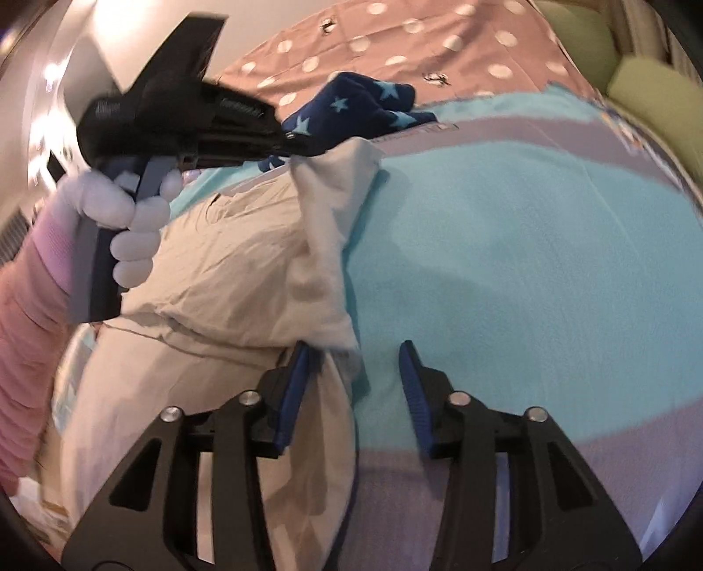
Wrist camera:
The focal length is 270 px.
<question>Estimate how far the shirt at pixel column 246, row 264 lies from pixel column 465, row 424 in the physical scene.</question>
<answer>~18.9 cm</answer>
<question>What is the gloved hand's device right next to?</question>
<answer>The draped pale cloth</answer>
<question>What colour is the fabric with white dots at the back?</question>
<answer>The dotted fabric is a pinkish-orange colour.</answer>
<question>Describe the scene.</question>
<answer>A wide-angle view shows a soft surface covered in striped fabric, with pale cloth draped over its edge and more fabric and green cushions behind. On the left, a hand in a pale glove holds a black gripper device whose tip is at the pale cloth. Two more black gripper fingers reach in from the bottom of the view.</answer>
